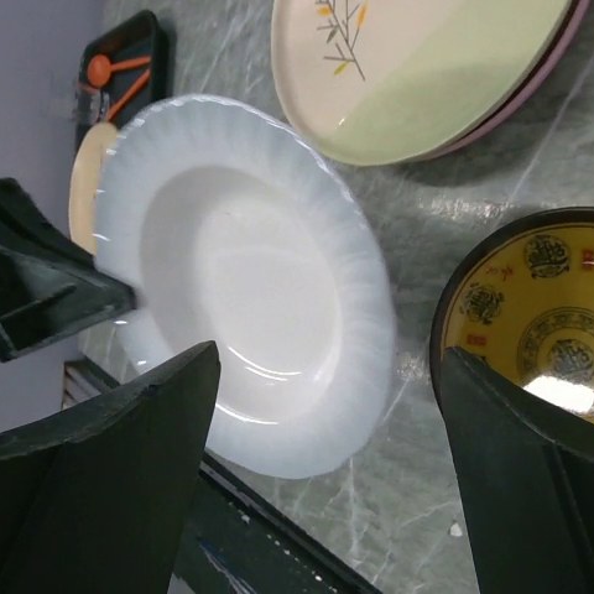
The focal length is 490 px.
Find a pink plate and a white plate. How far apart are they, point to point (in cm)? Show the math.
Pink plate: at (572, 24), depth ≈ 22.4 cm
White plate: at (244, 246), depth ≈ 23.6 cm
Offset in the image plane ≈ 18.6 cm
Depth offset = 23.6 - 22.4 = 1.2 cm
Total distance = √(offset in the image plane² + depth offset²) = √(18.6² + 1.2²) = 18.6 cm
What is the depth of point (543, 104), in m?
0.259
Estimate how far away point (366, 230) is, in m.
0.171
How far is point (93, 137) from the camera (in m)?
0.651
